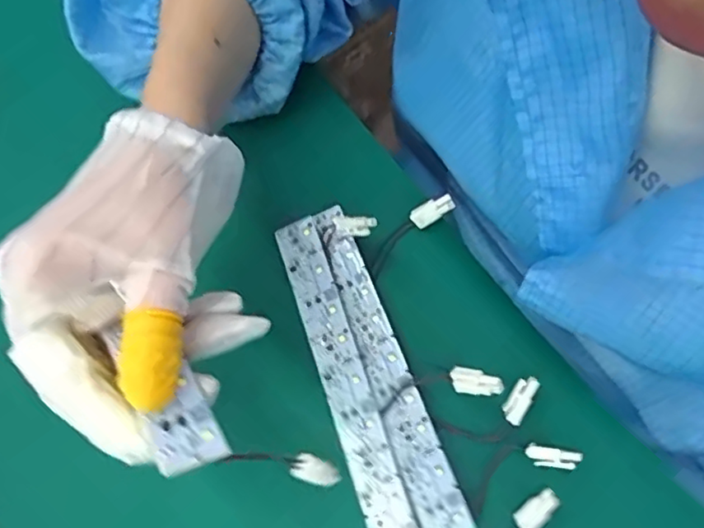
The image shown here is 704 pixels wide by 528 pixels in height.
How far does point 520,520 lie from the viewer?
297mm

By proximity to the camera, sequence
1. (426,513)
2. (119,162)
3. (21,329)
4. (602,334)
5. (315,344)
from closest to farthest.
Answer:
(21,329) < (119,162) < (602,334) < (426,513) < (315,344)

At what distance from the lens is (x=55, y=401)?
0.226 meters

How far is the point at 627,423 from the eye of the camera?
0.357 m

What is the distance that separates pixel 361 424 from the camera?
323 mm

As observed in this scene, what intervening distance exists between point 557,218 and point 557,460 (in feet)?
0.418

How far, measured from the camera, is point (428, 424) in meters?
0.322

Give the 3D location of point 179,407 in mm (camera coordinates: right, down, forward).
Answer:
(-62, 53, 232)

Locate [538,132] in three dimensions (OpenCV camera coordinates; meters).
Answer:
(0.079, -0.056, 0.258)

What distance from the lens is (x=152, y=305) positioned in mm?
235

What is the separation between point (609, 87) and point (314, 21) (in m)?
0.205

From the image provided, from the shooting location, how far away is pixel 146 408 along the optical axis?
0.226 meters

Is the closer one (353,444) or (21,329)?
(21,329)

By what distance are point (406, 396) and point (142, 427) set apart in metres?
0.146

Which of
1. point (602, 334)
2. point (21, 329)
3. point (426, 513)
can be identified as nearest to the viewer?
point (21, 329)

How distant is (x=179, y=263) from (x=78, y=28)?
0.679ft

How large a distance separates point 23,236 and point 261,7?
0.193m

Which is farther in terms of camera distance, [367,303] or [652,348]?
[367,303]

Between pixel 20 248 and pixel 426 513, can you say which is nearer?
pixel 20 248

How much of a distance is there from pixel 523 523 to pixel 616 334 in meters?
0.106

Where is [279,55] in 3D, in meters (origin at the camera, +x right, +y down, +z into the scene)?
(-0.041, -0.120, 0.369)

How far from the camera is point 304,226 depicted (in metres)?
0.358

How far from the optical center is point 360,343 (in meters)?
0.342
